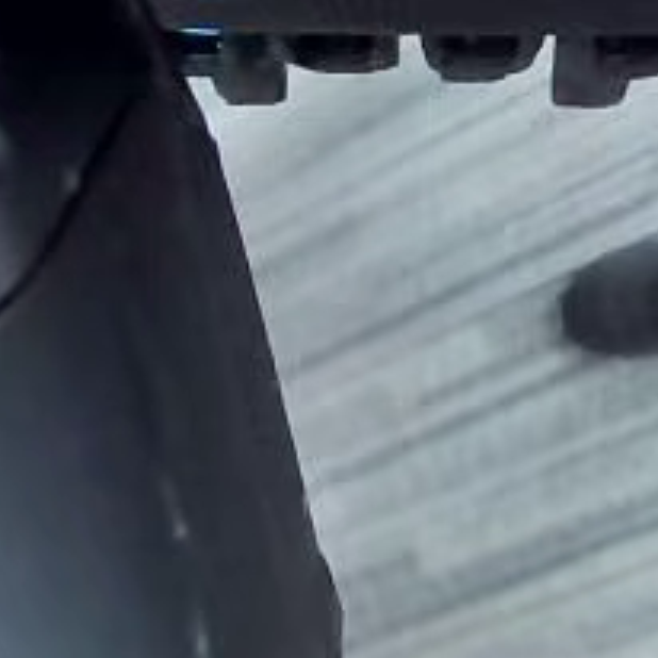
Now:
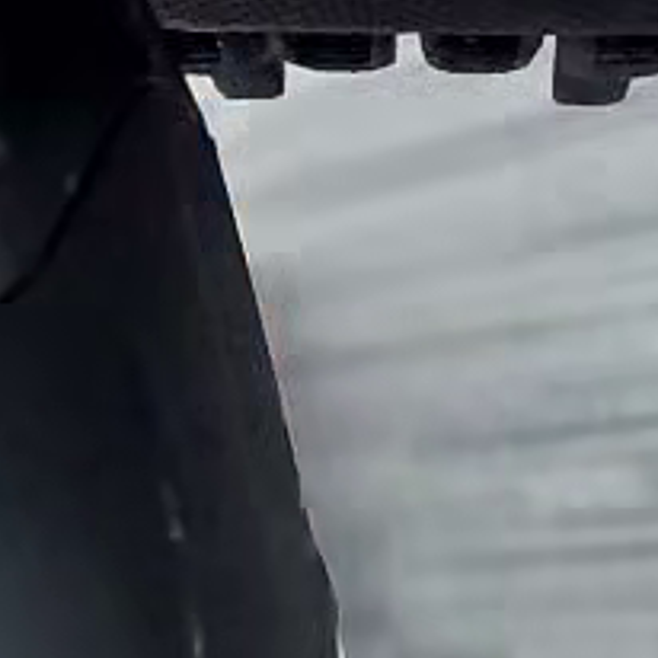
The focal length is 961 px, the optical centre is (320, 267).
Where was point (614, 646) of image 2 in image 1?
[550, 523]
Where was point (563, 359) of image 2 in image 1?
[395, 267]
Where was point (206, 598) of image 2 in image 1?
on the gripper
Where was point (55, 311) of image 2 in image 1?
on the gripper
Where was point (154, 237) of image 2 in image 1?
on the gripper
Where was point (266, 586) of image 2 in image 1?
on the gripper
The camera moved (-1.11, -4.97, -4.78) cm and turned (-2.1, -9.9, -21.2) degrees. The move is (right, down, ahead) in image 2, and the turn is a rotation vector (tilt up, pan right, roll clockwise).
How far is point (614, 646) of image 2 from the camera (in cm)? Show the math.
In image 1: (550, 523)
Lens distortion: small
Without the rotation = (550, 523) rotated by (2.1, 9.9, 21.2) degrees = (618, 597)
Disparity in y = 597 - 646 = -49 px
Pixels from centre = 597 - 267 = 330 px
Depth = (focal length * move down - pixels from centre * move ahead) / disparity = (961 * (-4.97) - 330 * (-4.78)) / (-49) = (-4776.17 - (-1577.4)) / (-49) = -3198.77 / (-49) = 65.3 cm
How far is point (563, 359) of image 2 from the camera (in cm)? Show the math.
In image 1: (395, 267)
Lens distortion: small
Without the rotation = (395, 267) rotated by (2.1, 9.9, 21.2) degrees = (564, 291)
Disparity in y = 291 - 359 = -68 px
Pixels from centre = 291 - 267 = 24 px
Depth = (focal length * move down - pixels from centre * move ahead) / disparity = (961 * (-4.97) - 24 * (-4.78)) / (-68) = (-4776.17 - (-114.72)) / (-68) = -4661.45 / (-68) = 68.6 cm
